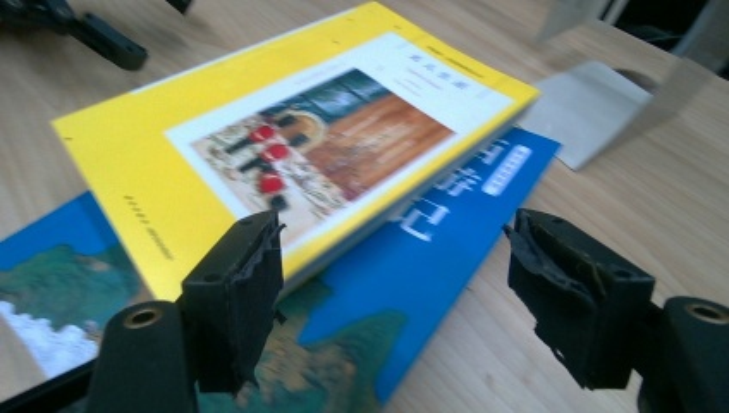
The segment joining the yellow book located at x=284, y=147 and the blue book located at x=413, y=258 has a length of 3.2 inches.
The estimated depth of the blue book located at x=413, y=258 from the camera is 6.5 inches.
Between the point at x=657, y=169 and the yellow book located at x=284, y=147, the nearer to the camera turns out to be the yellow book located at x=284, y=147.
